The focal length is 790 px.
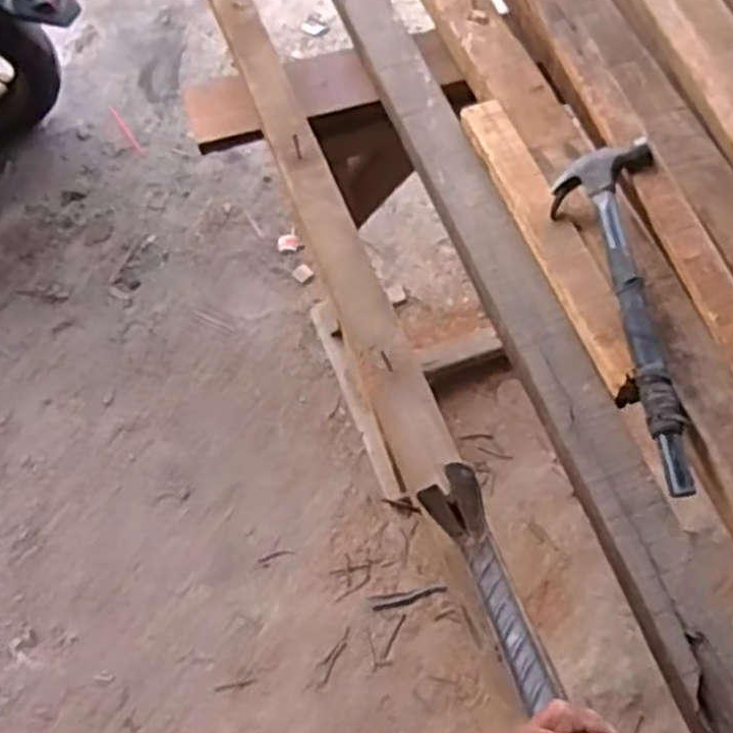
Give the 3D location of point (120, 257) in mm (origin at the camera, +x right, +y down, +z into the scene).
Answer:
(-566, -253, 1847)

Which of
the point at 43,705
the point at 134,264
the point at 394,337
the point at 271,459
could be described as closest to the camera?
the point at 394,337

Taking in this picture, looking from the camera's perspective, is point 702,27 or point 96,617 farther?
point 96,617

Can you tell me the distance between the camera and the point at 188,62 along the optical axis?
2200 millimetres

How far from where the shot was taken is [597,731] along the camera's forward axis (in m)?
0.495

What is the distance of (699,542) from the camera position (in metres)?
1.340

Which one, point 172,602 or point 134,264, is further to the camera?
point 134,264

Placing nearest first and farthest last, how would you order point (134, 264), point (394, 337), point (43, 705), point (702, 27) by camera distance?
1. point (394, 337)
2. point (702, 27)
3. point (43, 705)
4. point (134, 264)

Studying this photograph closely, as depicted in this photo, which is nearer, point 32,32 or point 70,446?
point 70,446

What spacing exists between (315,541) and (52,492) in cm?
53.0

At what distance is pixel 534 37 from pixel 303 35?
136.4 centimetres

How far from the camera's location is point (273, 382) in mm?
1665

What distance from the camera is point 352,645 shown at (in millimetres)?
1383

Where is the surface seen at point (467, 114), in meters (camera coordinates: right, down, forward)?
(0.114, -0.284, 0.874)

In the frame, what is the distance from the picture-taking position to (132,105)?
84.10 inches

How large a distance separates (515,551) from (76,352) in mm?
1015

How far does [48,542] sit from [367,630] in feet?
2.072

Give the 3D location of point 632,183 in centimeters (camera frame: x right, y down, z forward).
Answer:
(25.9, -17.8, 75.0)

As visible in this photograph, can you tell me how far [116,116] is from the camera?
6.841 ft

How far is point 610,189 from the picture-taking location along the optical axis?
2.431 ft

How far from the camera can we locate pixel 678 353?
0.708 meters

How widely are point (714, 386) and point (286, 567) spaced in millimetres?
981

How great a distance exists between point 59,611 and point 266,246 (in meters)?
0.873
